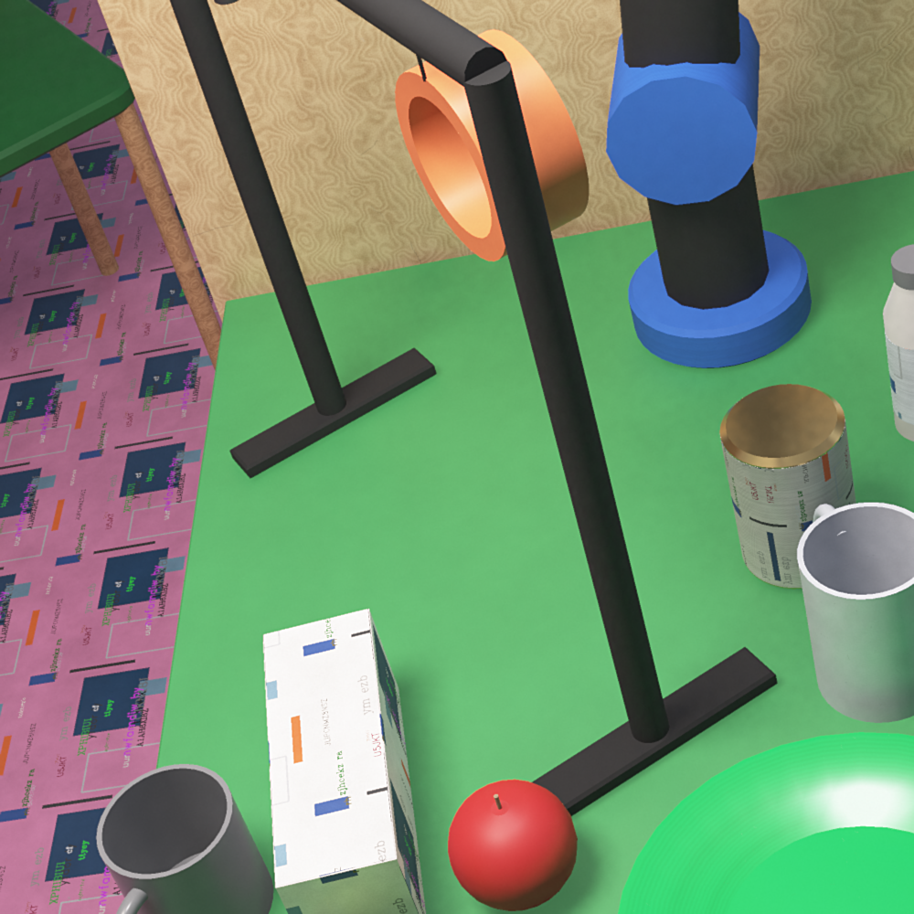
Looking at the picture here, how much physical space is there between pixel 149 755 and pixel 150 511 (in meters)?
0.410

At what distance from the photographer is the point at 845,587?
1.140m

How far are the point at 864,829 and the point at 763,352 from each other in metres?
0.417

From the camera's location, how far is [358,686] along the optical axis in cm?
112.5

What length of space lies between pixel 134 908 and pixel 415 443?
17.73 inches

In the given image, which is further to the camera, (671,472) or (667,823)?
(671,472)

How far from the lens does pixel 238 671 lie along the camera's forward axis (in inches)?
49.76

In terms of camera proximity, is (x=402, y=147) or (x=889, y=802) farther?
(x=402, y=147)

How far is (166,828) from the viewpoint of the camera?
3.712 ft

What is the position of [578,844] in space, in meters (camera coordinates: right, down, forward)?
(0.068, 0.218, 1.100)

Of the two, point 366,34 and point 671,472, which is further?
point 366,34

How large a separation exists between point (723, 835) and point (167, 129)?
28.26 inches

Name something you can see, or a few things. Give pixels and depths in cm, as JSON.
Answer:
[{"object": "box", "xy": [339, 772], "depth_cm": 108.0}]

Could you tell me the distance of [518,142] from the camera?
0.864m

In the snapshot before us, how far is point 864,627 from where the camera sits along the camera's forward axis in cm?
106.4

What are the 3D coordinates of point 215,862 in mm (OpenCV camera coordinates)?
(-131, 220, 1058)

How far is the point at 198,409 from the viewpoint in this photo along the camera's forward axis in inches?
102.19

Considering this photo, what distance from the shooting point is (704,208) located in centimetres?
131.9
